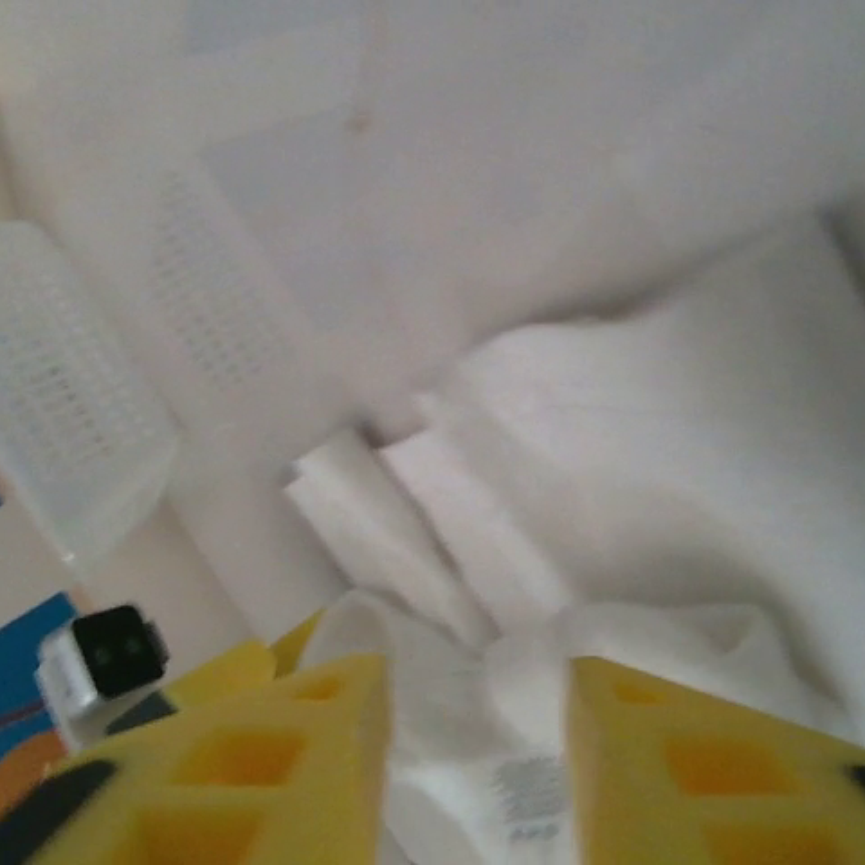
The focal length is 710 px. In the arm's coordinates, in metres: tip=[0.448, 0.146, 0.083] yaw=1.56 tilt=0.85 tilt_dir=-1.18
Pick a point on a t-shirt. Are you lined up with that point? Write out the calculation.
T-shirt: pixel (709, 449)
Going straight down, the gripper lands at: (751, 438)
Gap right in the image ≈ -0.007 m
Gap up in the image ≈ -0.008 m
Image right, in the arm's axes = (cos(yaw), sin(yaw)) = (cos(1.56), sin(1.56)) = (0.011, 1.000)
Image up, in the arm's axes = (-sin(yaw), cos(yaw)) = (-1.000, 0.011)
Move = gap right × image right + gap up × image up = -0.007 × (0.011, 1.000) + (-0.008) × (-1.000, 0.011) = (0.008, -0.007) m
Target = tip + move = (0.448, 0.146) + (0.008, -0.007) = (0.456, 0.139) m
Distance to move = √(0.008² + (-0.007)²) = 0.011 m
Lined up (within 0.02 m)? 0.011 < 0.02, so yes
